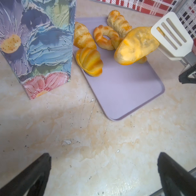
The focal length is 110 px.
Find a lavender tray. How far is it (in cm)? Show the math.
Position in the image: (128, 88)
Endpoints: (101, 48), (139, 108)
Apparent span = sqrt((139 - 101)**2 + (108 - 48)**2) = 71 px
Real span ~ 23.6 cm
Depth = focal length * real span / apparent span = 110 * 23.6 / 71 = 36.6 cm
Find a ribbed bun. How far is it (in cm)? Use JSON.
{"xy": [88, 61], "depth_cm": 30.2}
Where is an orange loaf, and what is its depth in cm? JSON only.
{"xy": [135, 46], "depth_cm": 22.1}
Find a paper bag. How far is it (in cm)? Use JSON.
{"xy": [39, 42], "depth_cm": 15.7}
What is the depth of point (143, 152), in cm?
29.8
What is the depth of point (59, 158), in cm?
23.3
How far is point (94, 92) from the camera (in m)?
0.314
